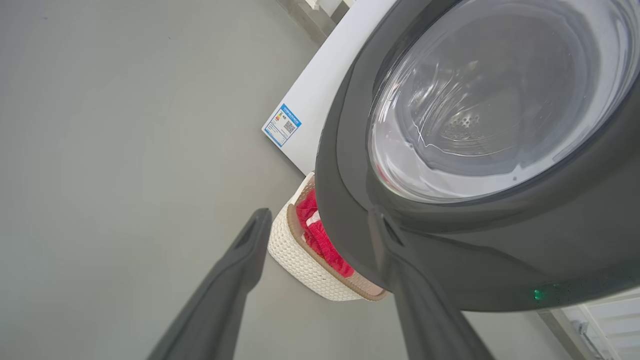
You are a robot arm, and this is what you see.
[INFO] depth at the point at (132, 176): 17 inches
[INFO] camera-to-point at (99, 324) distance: 13 inches
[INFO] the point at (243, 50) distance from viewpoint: 33 inches
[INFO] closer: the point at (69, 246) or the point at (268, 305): The point at (69, 246)
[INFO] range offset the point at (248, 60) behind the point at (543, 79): 17 inches
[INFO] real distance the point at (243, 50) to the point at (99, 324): 33 inches
